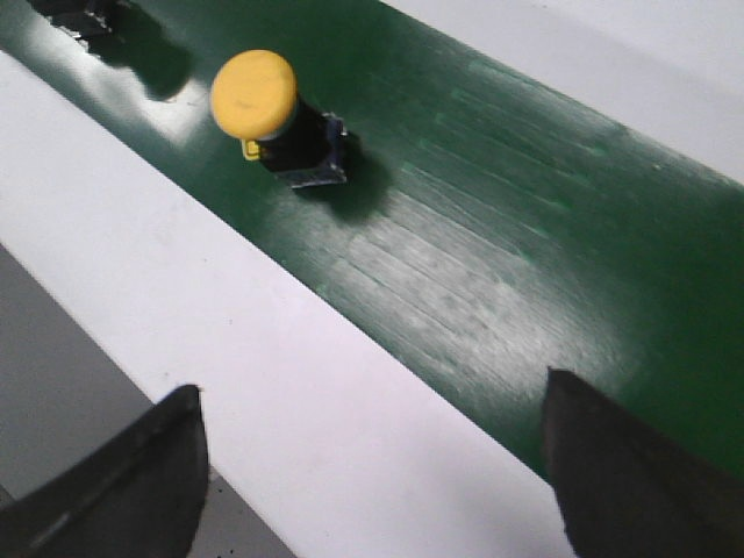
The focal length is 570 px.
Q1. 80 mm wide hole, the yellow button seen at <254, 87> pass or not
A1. Yes

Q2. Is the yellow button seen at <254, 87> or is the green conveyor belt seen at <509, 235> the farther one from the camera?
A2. the green conveyor belt

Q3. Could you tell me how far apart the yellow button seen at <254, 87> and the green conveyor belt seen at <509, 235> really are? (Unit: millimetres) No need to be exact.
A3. It comes to 130 mm.

